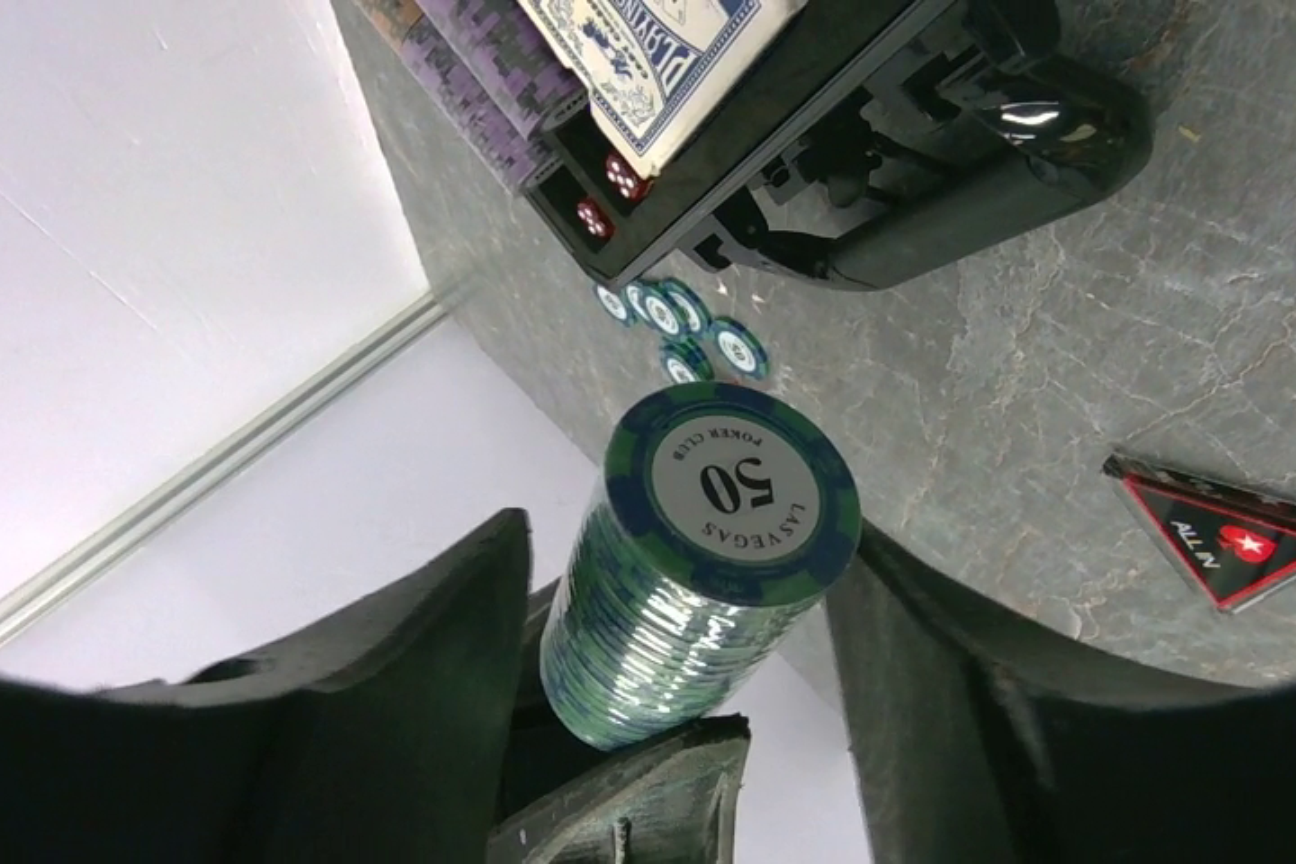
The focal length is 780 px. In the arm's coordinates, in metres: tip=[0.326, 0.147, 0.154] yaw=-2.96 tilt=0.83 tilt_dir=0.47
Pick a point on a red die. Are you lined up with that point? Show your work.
Red die: at (589, 211)
Going straight down, the gripper lands at: (1039, 192)
Error right in the image ≈ -0.156 m
Error up in the image ≈ -0.108 m
Image right, in the arm's axes = (cos(yaw), sin(yaw)) = (cos(-2.96), sin(-2.96)) = (-0.984, -0.181)
Image up, in the arm's axes = (-sin(yaw), cos(yaw)) = (0.181, -0.984)
Move = error right × image right + error up × image up = -0.156 × (-0.984, -0.181) + (-0.108) × (0.181, -0.984) = (0.134, 0.135) m
Goal = tip + move = (0.326, 0.147) + (0.134, 0.135) = (0.460, 0.282) m
Length of the move = √(0.134² + 0.135²) = 0.190 m
Lined up (within 0.02 m)? 0.190 ≥ 0.02, so no
